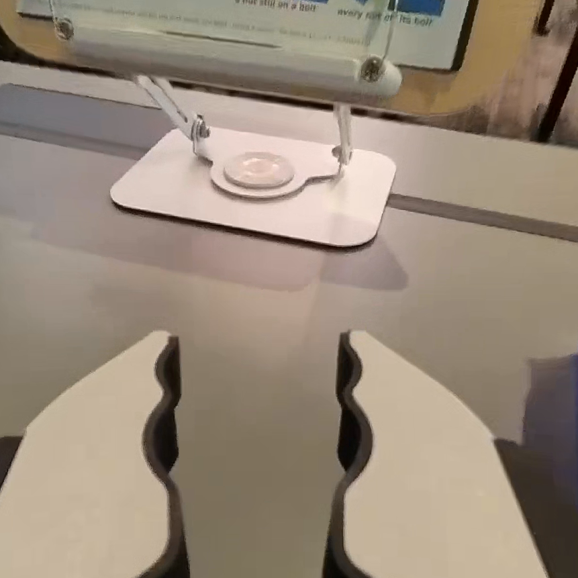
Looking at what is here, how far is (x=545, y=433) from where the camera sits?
29.0cm

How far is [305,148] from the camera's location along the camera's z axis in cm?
55.0

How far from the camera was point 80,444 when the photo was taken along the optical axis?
0.278ft

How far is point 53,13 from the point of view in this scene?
376 mm

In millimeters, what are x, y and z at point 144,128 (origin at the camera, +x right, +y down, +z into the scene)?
(-152, -157, 586)

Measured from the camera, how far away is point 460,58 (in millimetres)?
330

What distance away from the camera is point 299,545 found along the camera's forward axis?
9.00 inches

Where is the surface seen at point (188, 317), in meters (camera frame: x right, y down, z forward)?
(-0.067, 0.022, 0.353)

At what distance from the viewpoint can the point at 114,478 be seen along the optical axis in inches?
3.10

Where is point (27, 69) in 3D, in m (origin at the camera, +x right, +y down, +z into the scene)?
(-0.328, -0.262, 0.708)

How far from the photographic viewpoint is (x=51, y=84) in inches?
26.52

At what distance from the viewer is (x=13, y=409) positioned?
0.926ft
